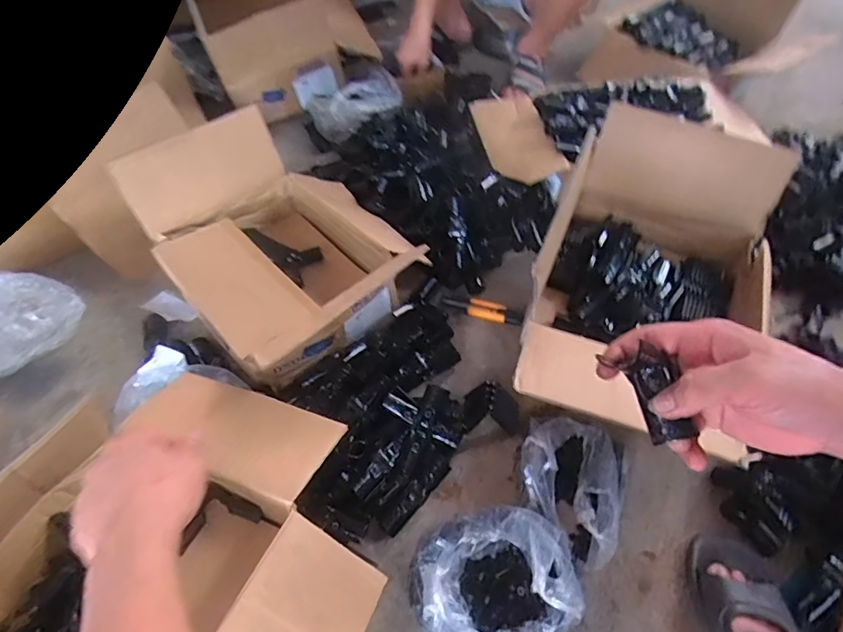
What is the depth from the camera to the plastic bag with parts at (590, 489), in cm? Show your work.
Opposite edges: (582, 422), (583, 568)
Real size across the view ~ 20.3 cm
Size in the image = sqrt((583 - 582)**2 + (568 - 422)**2) = 146 px
Focal length ~ 500 px
Depth = focal length * real size / size in the image = 500 * 20.3 / 146 = 69.5 cm
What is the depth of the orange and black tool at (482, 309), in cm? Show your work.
Opposite edges: (441, 299), (523, 319)
Real size across the view ~ 15.3 cm
Size in the image = sqrt((523 - 441)**2 + (319 - 299)**2) = 84 px
Depth = focal length * real size / size in the image = 500 * 15.3 / 84 = 91.1 cm
